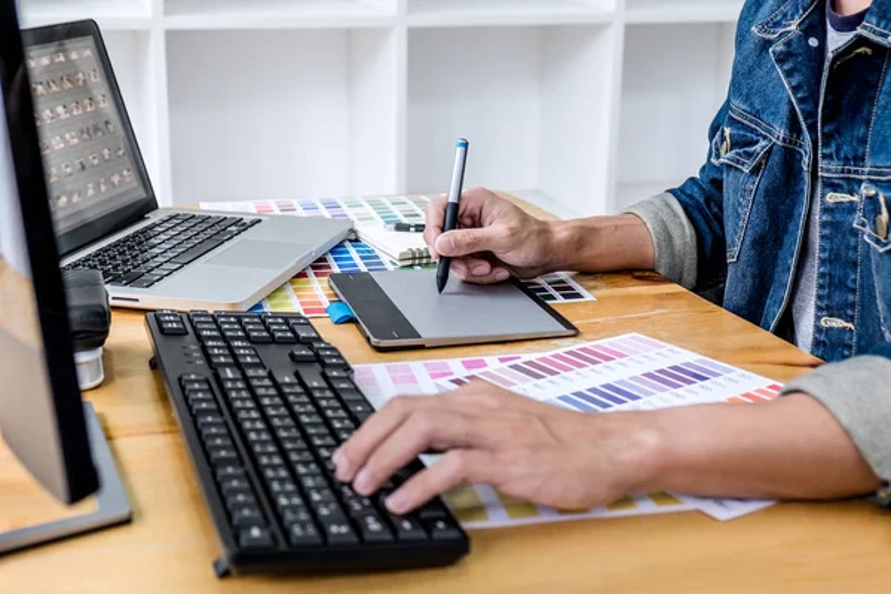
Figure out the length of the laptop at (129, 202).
0.33 m.
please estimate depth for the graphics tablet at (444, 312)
1.63 m.
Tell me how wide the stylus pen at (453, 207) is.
0.01 m.
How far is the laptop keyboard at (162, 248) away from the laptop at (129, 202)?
0.10 m.
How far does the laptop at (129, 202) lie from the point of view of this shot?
1.82 m.
